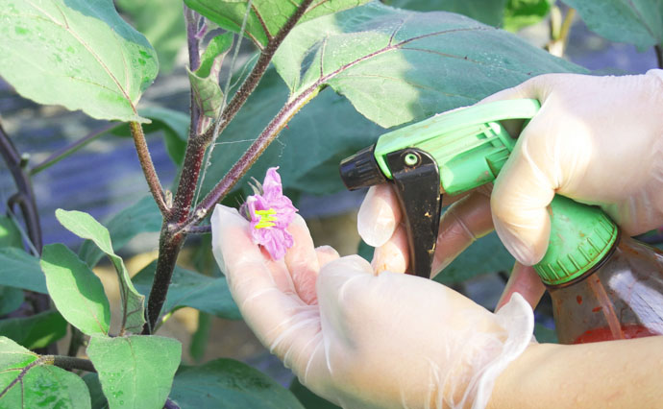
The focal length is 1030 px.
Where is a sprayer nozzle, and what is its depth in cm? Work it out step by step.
Location: (361, 170)
Endpoints: (341, 178), (377, 163)
Size in pixels = sqrt((377 - 341)^2 + (178 - 163)^2) = 39 px
Physical size: about 2.0 cm
Distance from the camera = focal length * physical size / size in pixels = 1030 * 2.0 / 39 = 52.8 cm
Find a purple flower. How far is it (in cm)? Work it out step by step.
Location: (270, 215)
Endpoints: (267, 170), (275, 259)
Size in pixels = sqrt((275 - 267)^2 + (259 - 170)^2) = 89 px
Physical size: about 5.0 cm
Distance from the camera = focal length * physical size / size in pixels = 1030 * 5.0 / 89 = 57.9 cm
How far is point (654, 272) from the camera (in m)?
0.547
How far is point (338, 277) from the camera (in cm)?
53.2
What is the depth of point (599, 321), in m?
0.545
